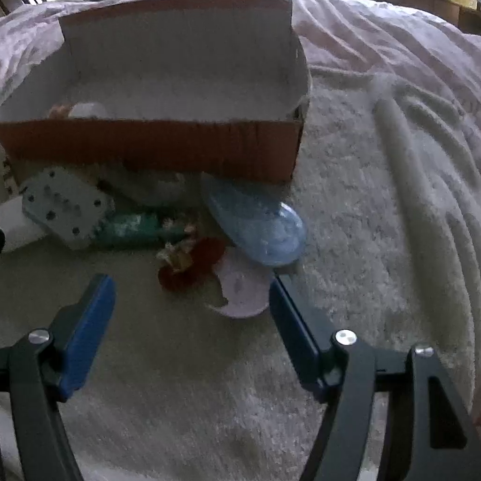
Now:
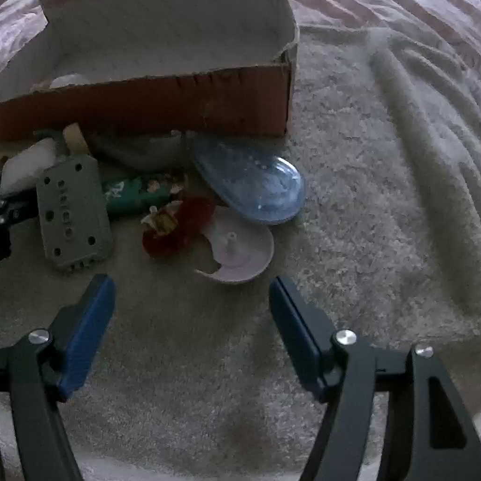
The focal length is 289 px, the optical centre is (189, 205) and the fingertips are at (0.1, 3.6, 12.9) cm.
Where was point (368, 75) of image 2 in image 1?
[369, 122]
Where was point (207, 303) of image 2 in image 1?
[214, 335]
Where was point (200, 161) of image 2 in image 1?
[213, 203]
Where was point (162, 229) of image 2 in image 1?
[178, 266]
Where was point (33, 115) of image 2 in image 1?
[48, 138]
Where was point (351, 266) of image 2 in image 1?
[342, 306]
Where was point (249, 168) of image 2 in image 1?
[258, 214]
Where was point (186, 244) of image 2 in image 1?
[198, 281]
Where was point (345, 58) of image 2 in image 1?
[349, 103]
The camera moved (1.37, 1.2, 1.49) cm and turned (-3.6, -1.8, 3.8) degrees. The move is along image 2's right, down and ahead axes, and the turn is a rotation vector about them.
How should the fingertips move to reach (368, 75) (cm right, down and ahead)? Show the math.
In image 1: (369, 122)
Lens distortion: too large to triangulate
Depth ≈ 20.0 cm
Right of the camera ≈ 15.8 cm
Down from the camera ≈ -11.5 cm
From the fingertips = (right, down, depth) - fingertips = (15.8, -11.5, 20.0) - (0.1, 3.6, 12.9) = (15.7, -15.1, 7.1) cm
If I closed now, would that point be between the fingertips? no
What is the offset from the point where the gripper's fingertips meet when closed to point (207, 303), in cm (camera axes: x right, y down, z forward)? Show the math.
In image 1: (214, 335)
Lens distortion: too large to triangulate
Depth ≈ 13.1 cm
Right of the camera ≈ 0.8 cm
Down from the camera ≈ 4.7 cm
From the fingertips = (right, down, depth) - fingertips = (0.8, 4.7, 13.1) - (0.1, 3.6, 12.9) = (0.7, 1.1, 0.2) cm
If I closed now, would that point be between the fingertips? maybe
